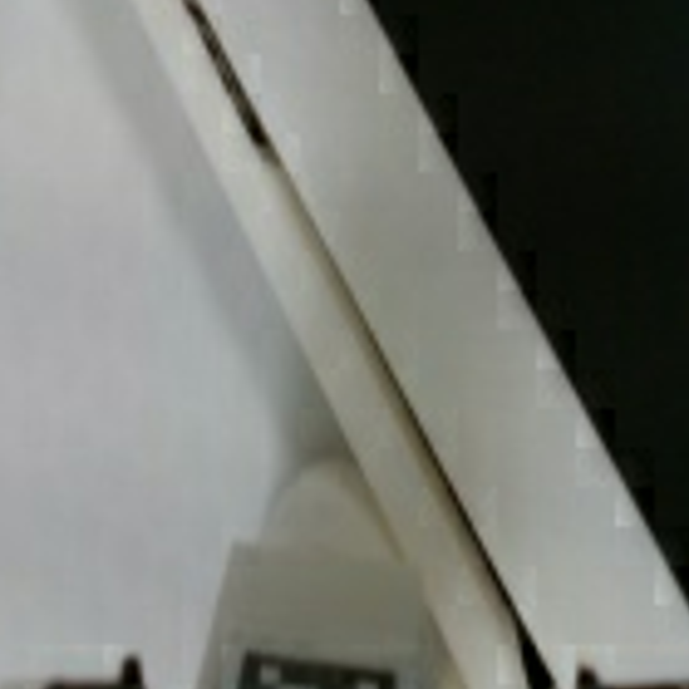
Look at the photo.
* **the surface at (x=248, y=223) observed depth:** 13.5 centimeters.
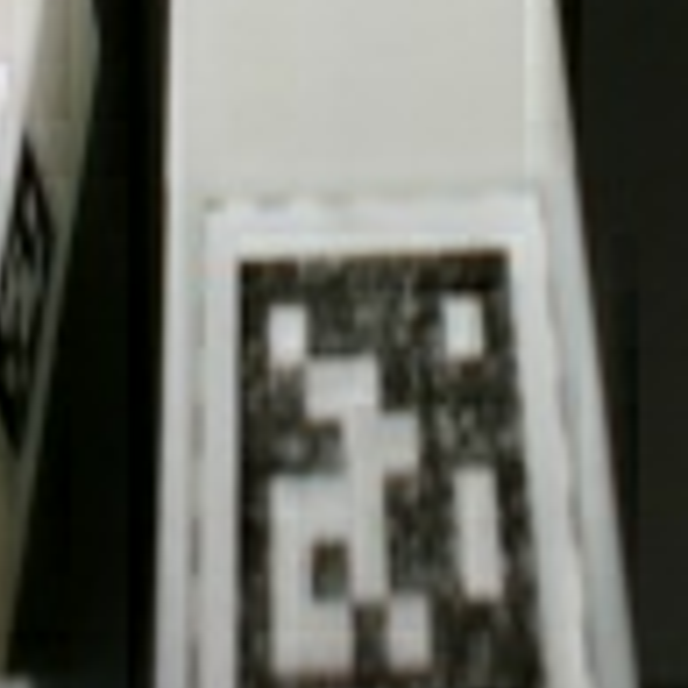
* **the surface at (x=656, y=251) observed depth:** 16.6 centimeters.
